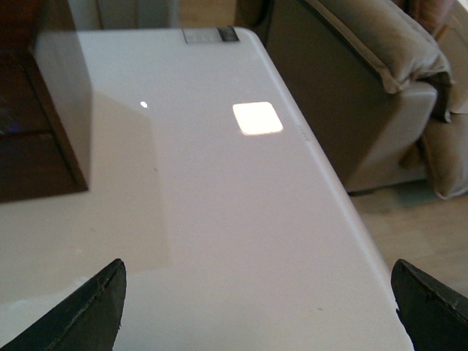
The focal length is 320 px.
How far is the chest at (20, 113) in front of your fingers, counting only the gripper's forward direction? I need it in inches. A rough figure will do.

10 inches

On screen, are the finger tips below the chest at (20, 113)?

yes

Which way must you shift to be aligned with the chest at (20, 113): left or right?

left

